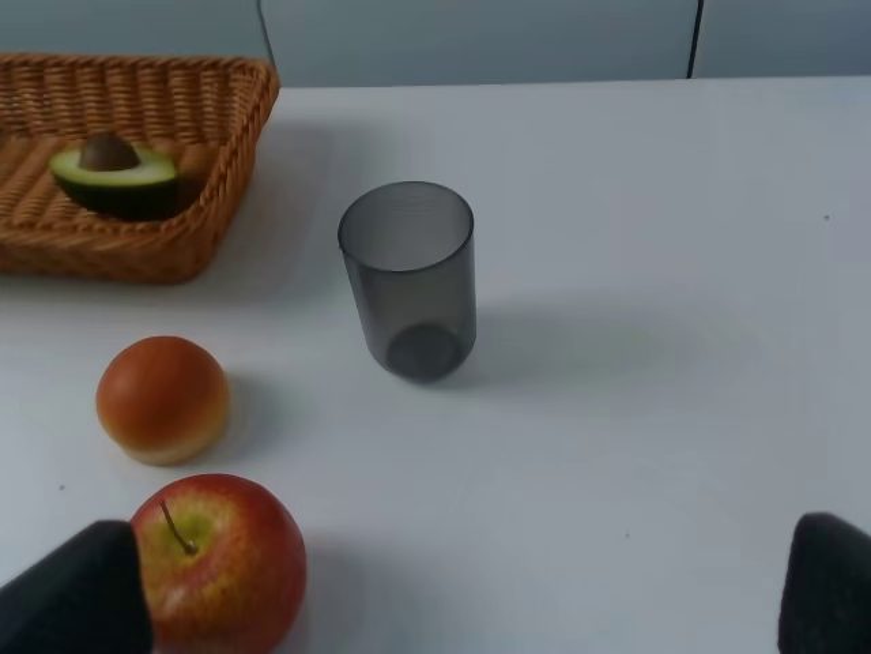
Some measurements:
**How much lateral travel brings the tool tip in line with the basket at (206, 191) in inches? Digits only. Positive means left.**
+5.4

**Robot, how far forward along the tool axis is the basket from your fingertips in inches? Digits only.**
15.2

